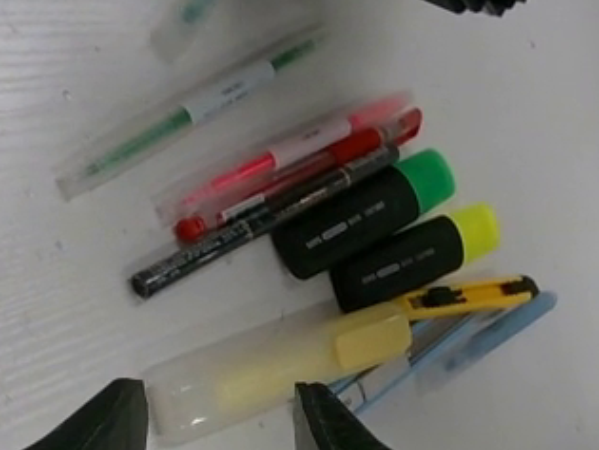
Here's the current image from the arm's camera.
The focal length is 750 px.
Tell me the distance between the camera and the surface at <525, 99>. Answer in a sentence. It's 447 millimeters away.
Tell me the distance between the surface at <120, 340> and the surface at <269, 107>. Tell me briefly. Best guess: 117 millimeters.
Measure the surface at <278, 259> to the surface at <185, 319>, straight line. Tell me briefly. 52 millimeters or so.
